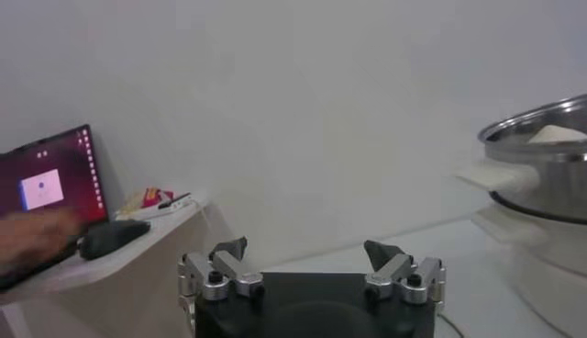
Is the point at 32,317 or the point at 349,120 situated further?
the point at 32,317

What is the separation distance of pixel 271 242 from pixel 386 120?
37.7cm

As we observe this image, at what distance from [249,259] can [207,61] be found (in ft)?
1.518

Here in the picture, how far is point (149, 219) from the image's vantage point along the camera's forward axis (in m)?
0.603

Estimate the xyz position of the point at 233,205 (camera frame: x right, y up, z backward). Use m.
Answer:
(-0.143, -0.081, -0.704)

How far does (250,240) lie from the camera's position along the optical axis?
717 millimetres

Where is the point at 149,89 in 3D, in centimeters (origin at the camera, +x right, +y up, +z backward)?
(-32.7, 18.1, -67.3)

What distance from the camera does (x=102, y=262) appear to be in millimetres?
385

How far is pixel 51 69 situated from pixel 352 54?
0.687 m

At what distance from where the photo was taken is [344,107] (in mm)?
632

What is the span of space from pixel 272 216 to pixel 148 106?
0.378m

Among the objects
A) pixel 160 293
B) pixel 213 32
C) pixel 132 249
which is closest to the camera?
pixel 132 249

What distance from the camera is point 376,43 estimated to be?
0.600 metres

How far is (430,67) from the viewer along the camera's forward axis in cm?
59.8

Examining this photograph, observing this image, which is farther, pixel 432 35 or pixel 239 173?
pixel 239 173

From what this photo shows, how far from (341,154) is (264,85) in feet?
0.724

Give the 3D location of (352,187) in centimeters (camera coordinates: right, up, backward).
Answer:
(12.7, -3.8, -66.4)

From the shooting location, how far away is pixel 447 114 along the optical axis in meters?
0.612

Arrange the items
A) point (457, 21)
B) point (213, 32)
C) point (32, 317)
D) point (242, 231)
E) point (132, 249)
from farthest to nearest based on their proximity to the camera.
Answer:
point (32, 317), point (242, 231), point (213, 32), point (457, 21), point (132, 249)

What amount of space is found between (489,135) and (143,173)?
0.697 metres

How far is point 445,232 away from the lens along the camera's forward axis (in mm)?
611

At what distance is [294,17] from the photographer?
0.607 metres

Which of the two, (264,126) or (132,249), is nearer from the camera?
(132,249)
